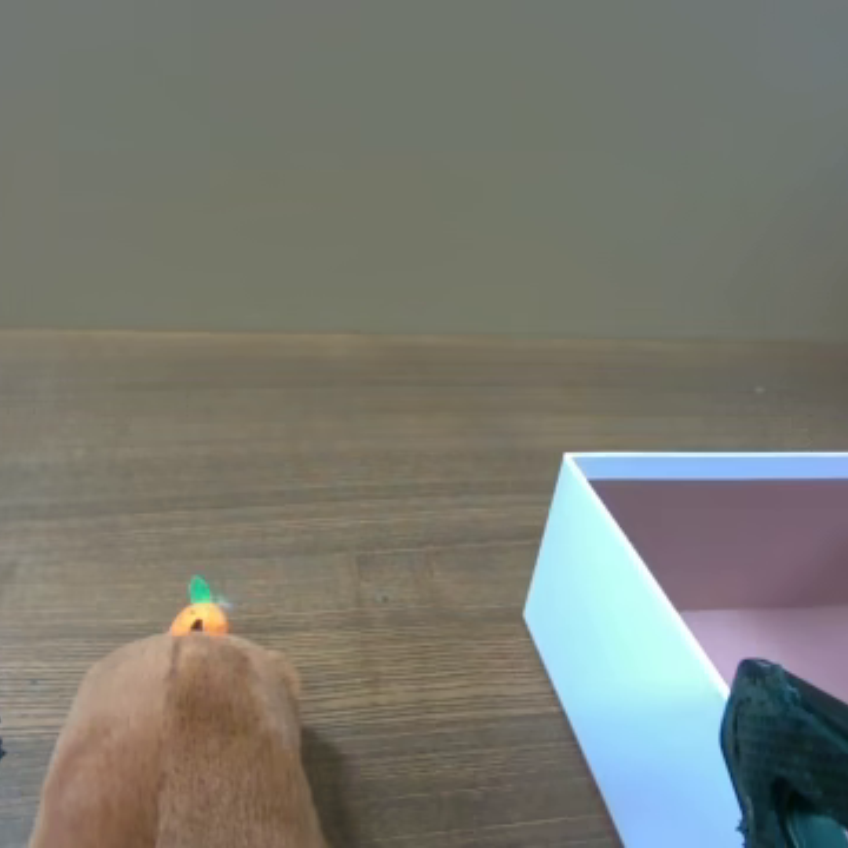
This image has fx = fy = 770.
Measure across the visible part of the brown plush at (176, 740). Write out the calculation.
Real span ≈ 6.3 cm
Endpoints: (57, 740), (297, 740)
Span in the image = 297 - 57 = 240 px
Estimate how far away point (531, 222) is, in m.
0.614
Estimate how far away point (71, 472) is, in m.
0.431
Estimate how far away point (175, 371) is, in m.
0.553
